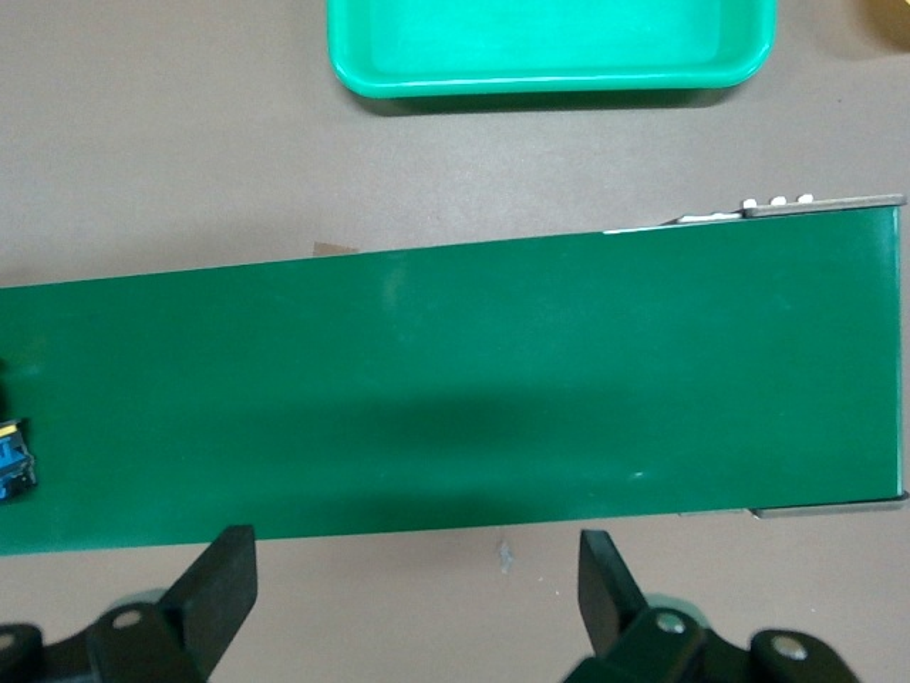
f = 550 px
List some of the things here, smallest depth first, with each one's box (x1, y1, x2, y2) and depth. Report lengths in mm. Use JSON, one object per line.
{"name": "green plastic tray", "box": [0, 206, 901, 554], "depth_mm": 278}
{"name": "green plastic tray", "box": [327, 0, 776, 98], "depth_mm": 339}

